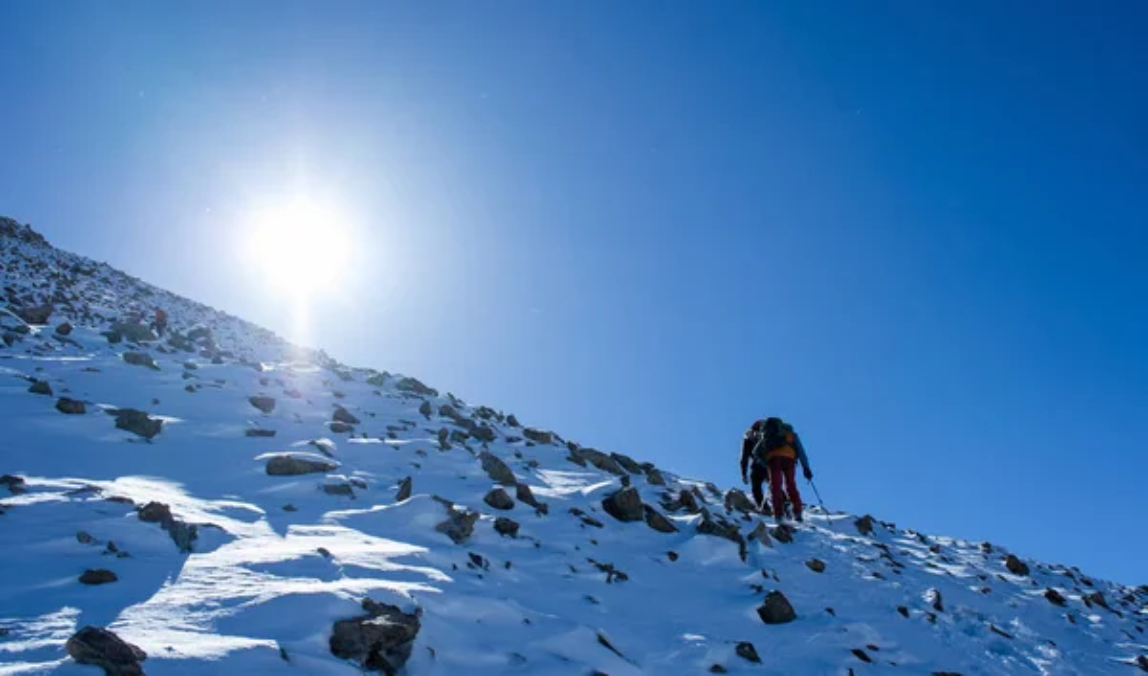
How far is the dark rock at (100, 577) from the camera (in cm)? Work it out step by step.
Edge pixels: (78, 576), (118, 576)
Real span ≈ 31.0 cm
Span in the image = 118 − 78 = 40 px
Focal length ≈ 620 px
Distance = focal length × real span ÷ span in the image = 620 × 31.0 ÷ 40 = 480.5 cm
